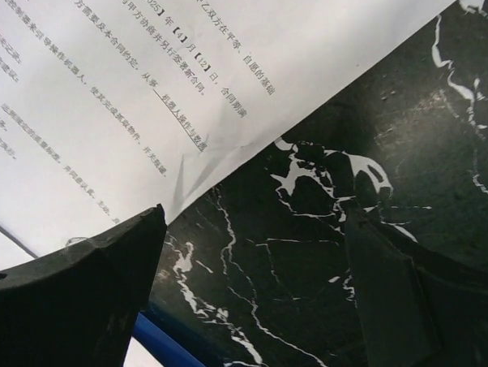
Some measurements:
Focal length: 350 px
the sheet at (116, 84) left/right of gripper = left
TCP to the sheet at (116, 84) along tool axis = 2.5 inches
